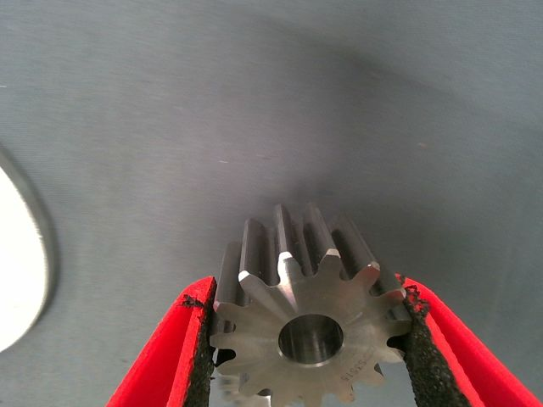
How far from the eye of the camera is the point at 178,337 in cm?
6.9

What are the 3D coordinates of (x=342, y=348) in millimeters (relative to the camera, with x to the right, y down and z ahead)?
(16, 37, 79)

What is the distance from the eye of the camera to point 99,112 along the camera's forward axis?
0.116 meters

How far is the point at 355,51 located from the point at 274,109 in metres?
0.035

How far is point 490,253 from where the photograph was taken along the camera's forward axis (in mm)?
150

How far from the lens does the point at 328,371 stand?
0.081 meters

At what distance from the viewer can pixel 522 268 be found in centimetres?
15.5

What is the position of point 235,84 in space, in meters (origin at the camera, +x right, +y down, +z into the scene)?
(-0.015, -0.041, 0.116)

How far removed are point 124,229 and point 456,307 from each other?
0.162m

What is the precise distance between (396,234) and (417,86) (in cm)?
6.2

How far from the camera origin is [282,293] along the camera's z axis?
2.86 inches

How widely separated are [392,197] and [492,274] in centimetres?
6.9

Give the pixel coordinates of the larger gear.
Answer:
(306, 318)

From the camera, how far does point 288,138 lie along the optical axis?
0.125 metres

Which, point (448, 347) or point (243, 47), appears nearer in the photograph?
point (448, 347)

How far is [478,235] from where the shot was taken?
146 mm

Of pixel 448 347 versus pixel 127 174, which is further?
pixel 127 174

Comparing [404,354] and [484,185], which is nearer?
[404,354]
